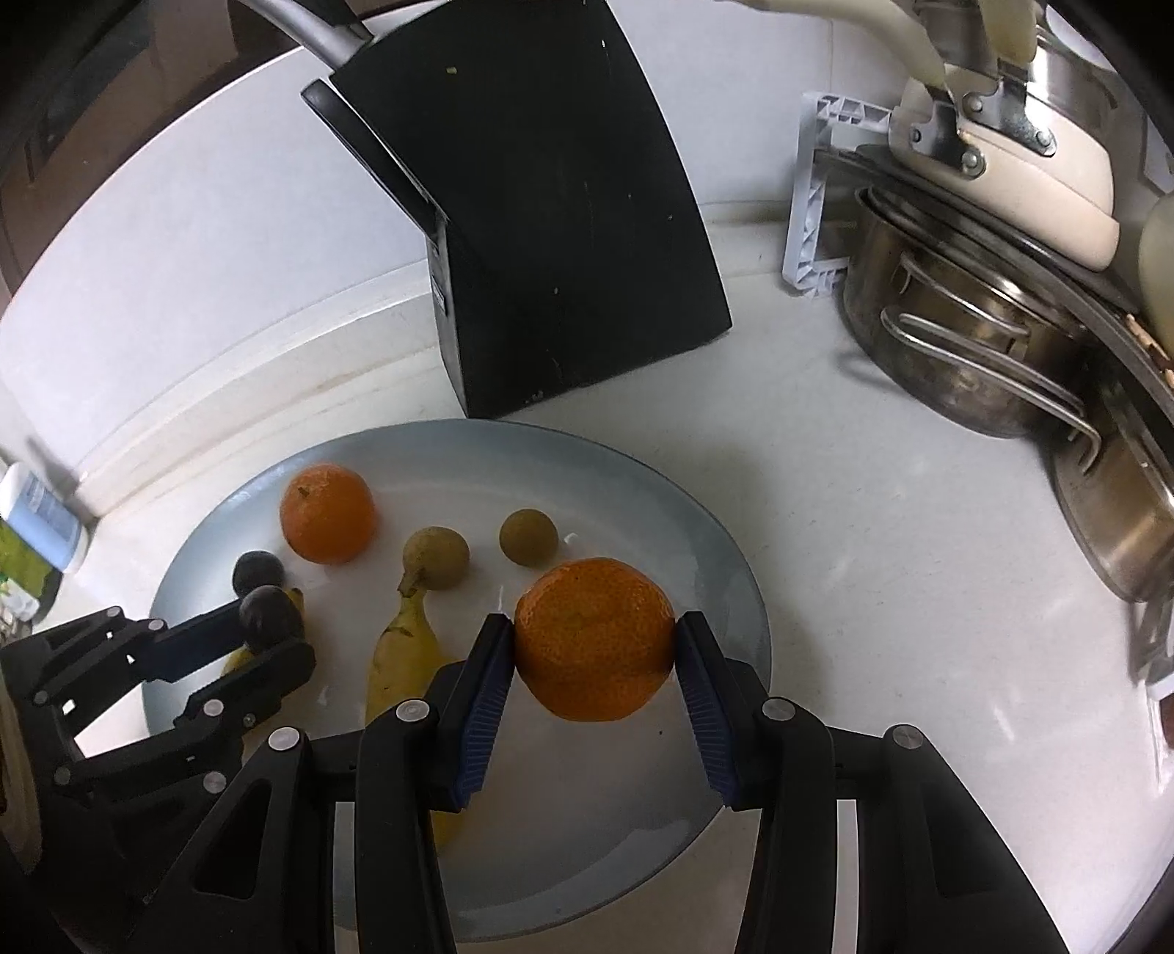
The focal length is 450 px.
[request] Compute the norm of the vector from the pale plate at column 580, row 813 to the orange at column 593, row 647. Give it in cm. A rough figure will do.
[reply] Around 7 cm, point to point.
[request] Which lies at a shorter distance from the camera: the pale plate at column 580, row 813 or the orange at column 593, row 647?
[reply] The orange is in front.
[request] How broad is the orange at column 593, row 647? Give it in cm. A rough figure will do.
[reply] Close to 4 cm.
